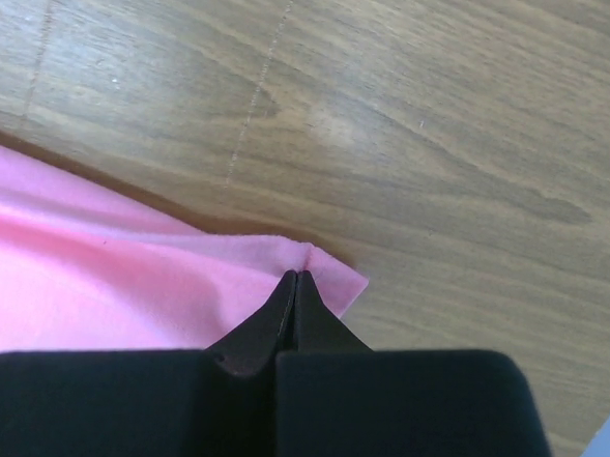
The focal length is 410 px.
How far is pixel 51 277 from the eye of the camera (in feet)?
0.484

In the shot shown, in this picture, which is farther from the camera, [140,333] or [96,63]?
[140,333]

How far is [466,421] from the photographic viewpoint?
0.100 feet

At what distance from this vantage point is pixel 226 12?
0.132 metres

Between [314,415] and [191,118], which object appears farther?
[191,118]

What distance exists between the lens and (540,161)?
6.13 inches

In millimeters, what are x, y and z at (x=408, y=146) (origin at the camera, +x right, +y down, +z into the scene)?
(38, -30, 150)

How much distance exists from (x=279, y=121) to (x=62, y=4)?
0.076 meters

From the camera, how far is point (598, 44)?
0.143 meters

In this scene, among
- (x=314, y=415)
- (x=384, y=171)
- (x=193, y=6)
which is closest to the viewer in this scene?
(x=314, y=415)

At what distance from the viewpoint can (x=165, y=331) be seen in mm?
159

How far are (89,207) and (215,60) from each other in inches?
2.61

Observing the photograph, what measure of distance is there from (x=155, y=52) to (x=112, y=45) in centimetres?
1.4

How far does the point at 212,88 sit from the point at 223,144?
0.062ft

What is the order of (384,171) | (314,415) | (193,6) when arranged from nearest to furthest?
(314,415), (193,6), (384,171)

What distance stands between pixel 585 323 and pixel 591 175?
2.74 inches

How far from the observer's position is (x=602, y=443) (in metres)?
0.206

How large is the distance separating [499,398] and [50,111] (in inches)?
6.13

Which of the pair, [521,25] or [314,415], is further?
[521,25]

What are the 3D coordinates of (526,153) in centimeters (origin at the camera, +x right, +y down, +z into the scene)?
(8.5, -2.9, 15.4)

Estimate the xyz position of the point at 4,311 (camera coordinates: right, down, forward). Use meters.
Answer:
(-0.111, 0.031, 0.152)

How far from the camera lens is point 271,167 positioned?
149mm

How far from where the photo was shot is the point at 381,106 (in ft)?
0.476
